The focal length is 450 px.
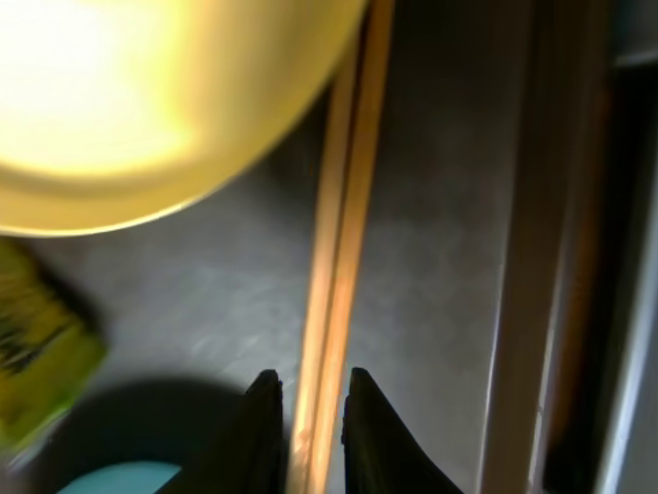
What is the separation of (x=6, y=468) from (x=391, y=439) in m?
0.176

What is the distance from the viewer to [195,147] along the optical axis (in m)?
0.133

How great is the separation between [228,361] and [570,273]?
0.390 ft

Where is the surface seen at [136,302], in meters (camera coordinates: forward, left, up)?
(0.150, 0.066, -0.019)

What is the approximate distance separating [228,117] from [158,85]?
0.90 inches

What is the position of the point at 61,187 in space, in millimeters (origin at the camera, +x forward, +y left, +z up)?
(134, 83, 19)

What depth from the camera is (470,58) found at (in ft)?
0.437

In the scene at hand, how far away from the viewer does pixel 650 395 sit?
0.385 feet

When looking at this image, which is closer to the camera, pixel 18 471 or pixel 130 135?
pixel 130 135

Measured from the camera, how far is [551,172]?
141 mm

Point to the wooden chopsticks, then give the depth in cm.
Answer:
(339, 233), 14.6 cm

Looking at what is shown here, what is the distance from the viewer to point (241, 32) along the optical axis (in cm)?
12.6

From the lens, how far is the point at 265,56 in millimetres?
127

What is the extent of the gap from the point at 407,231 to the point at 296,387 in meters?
0.068

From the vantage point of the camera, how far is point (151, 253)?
0.479 feet

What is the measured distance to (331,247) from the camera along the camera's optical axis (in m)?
0.147

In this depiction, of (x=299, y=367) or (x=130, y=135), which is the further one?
(x=299, y=367)
